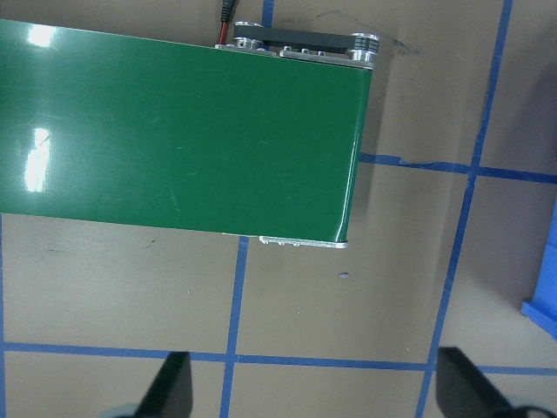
A string stretched from the point at (x=112, y=326) to the point at (x=218, y=123) would measure 25.5 centimetres.
The distance between the lens and the point at (x=164, y=359) is 44.5 centimetres.
The depth of the point at (x=112, y=326) is 43.1 centimetres.
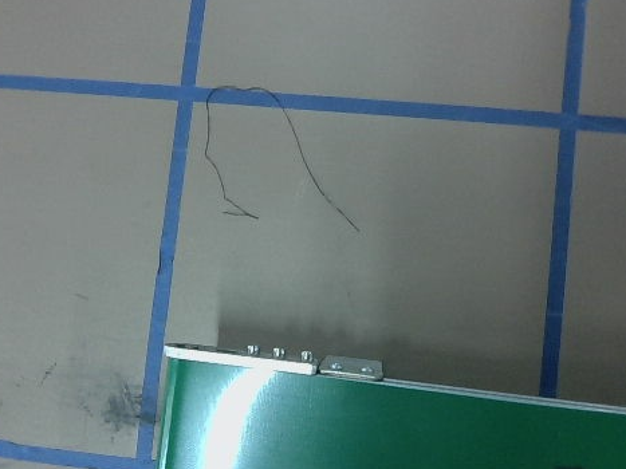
A string stretched from the point at (x=472, y=424) to the point at (x=74, y=47) would measure 34.7 centimetres.
The distance between the lens and the point at (x=563, y=138) is 38.5 centimetres.
The depth of the point at (x=472, y=424) is 30.5 centimetres.
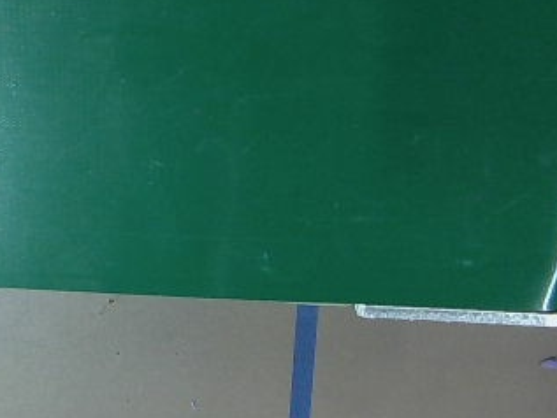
A string stretched from the point at (x=174, y=259) to the point at (x=266, y=359) would measure 11.3 centimetres.
The distance between the lens and the point at (x=14, y=309) is 38.2 centimetres.
The depth of the point at (x=266, y=359) is 39.4 centimetres.
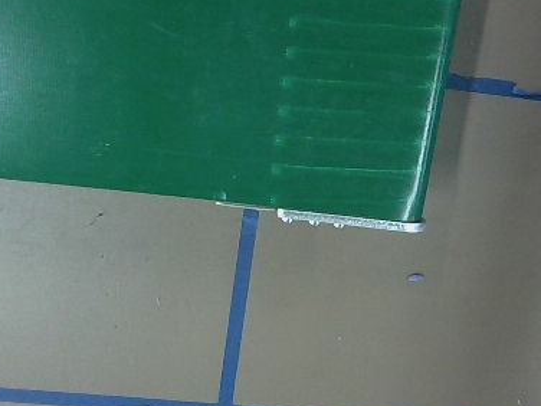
A string stretched from the point at (x=161, y=213) to the point at (x=275, y=16) would measure 15.4 centimetres.
The distance between the lens and the point at (x=346, y=199) is 35.1 centimetres.
The depth of the point at (x=428, y=138) is 34.8 centimetres.
